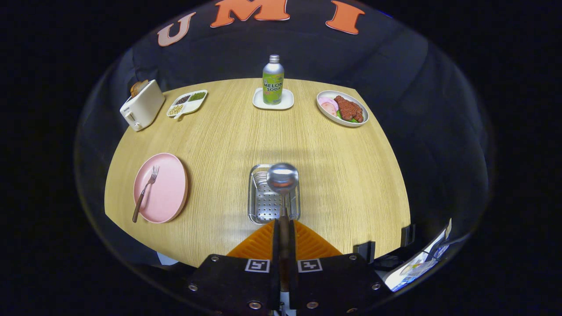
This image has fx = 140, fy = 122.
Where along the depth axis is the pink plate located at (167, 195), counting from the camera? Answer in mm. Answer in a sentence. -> The distance from the camera to the pink plate located at (167, 195) is 268 mm.
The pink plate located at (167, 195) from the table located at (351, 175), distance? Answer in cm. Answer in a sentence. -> The vector from the pink plate located at (167, 195) to the table located at (351, 175) has a length of 48.1 cm.
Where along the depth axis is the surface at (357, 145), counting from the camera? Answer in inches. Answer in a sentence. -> The z-distance from the camera to the surface at (357, 145) is 15.4 in.
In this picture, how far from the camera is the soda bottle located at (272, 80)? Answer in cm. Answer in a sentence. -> The z-distance from the camera to the soda bottle located at (272, 80) is 34.2 cm.
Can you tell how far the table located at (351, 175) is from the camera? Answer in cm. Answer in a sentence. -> In this image, the depth of the table located at (351, 175) is roughly 34.1 cm.
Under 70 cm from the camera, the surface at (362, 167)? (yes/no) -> yes
